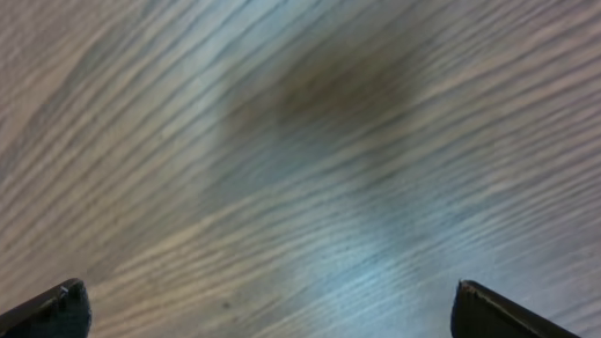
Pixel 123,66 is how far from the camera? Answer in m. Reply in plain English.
Along the camera's viewing axis, pixel 123,66 is 0.202 m out.
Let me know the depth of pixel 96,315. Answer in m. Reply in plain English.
Measured from the camera, pixel 96,315 is 0.264 m away.
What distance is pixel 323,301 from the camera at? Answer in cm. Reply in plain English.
In this image, the depth of pixel 323,301 is roughly 25.1 cm.
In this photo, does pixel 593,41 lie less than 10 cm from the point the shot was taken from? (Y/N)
N
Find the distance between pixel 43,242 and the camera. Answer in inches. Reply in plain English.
The distance between the lens and pixel 43,242 is 9.6 in.
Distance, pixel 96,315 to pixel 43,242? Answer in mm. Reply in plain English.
Straight-line distance, pixel 96,315 to pixel 43,242: 66 mm.
